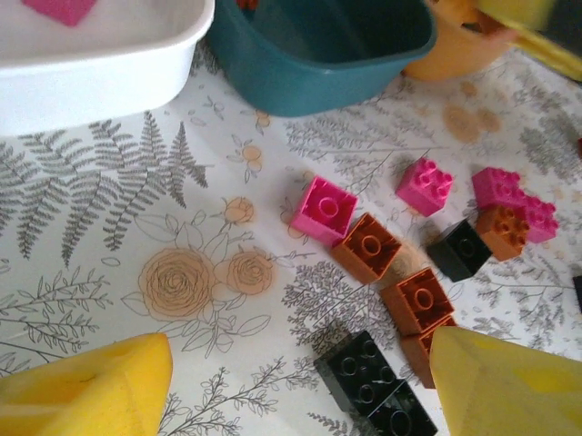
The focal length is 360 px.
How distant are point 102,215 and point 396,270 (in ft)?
0.618

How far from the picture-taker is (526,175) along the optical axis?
0.340 metres

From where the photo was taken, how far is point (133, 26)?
9.59 inches

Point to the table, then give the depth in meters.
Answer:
(136, 236), 0.196 meters

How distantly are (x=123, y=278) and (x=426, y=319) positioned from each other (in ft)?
0.579

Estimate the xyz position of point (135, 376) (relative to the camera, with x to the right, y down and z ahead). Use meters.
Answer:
(-0.034, 0.034, 0.075)

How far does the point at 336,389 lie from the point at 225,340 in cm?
6.5

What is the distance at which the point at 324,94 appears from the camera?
0.238m

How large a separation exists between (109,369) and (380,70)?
0.750 feet

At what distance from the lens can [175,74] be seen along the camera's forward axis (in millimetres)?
205

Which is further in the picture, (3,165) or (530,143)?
(530,143)

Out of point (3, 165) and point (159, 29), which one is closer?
point (3, 165)

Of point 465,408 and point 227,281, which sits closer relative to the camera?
point 465,408

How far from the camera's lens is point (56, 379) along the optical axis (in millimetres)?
71

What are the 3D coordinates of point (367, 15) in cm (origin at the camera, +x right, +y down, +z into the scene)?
(6.4, -17.7, 30.6)

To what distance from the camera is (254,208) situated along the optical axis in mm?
227

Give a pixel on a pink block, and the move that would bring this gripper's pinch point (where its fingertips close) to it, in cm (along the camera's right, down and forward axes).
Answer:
[326, 210], offset (1.8, -4.0, 13.2)

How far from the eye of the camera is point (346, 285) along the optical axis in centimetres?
22.8

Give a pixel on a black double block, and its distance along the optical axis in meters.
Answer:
(364, 371), 0.189 meters

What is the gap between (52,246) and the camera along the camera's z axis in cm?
18.0
